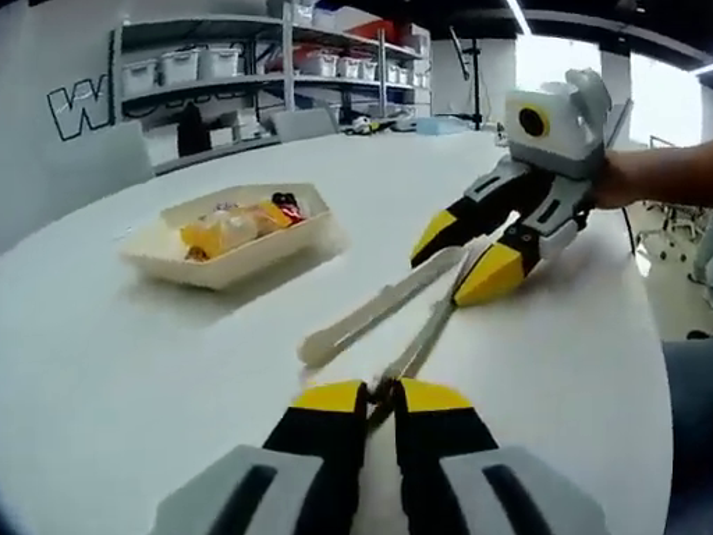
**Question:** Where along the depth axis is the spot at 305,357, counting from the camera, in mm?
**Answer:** 141

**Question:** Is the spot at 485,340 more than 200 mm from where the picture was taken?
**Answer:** No

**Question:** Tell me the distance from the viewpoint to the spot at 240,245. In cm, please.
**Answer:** 20.1

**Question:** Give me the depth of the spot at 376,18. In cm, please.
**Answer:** 330.8

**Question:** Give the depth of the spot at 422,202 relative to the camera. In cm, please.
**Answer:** 35.9

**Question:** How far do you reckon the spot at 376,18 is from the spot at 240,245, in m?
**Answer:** 4.902

